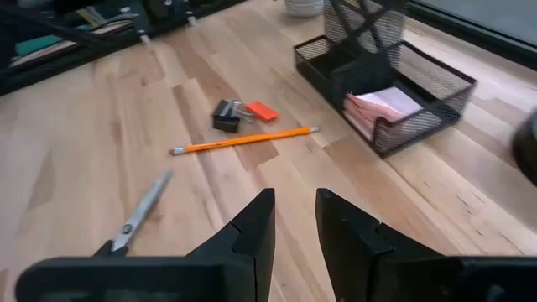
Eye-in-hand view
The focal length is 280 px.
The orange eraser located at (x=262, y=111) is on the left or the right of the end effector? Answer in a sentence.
To center on the orange eraser located at (x=262, y=111), the arm must translate left.

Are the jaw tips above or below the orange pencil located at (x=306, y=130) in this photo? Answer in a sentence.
In the photo, the jaw tips are below the orange pencil located at (x=306, y=130).

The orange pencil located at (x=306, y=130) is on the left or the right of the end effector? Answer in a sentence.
To center on the orange pencil located at (x=306, y=130), the arm must translate right.

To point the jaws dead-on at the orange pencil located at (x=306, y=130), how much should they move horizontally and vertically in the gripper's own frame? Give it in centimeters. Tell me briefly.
You'd move 2.7 cm right and 3.5 cm down.

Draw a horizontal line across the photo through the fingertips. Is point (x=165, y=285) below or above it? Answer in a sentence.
In the photo, point (x=165, y=285) is below the fingertips.

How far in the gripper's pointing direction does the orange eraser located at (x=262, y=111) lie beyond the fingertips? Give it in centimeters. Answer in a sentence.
In the gripper's forward direction, the gap from the tips to the orange eraser located at (x=262, y=111) measures 25.9 cm.

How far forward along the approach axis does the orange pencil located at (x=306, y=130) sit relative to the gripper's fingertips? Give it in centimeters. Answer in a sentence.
In the gripper's forward direction, the gap from the tips to the orange pencil located at (x=306, y=130) measures 22.2 cm.

